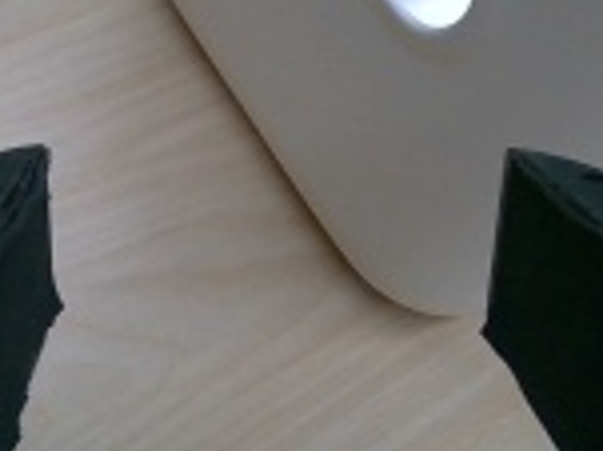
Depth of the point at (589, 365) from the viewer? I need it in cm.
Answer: 8.8 cm from the camera.
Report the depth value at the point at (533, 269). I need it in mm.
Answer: It's 98 mm away.
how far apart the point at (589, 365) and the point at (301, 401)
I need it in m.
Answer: I'd say 0.145 m.
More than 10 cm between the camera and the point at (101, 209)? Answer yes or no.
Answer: Yes
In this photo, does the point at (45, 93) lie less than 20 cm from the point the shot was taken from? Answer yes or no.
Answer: No
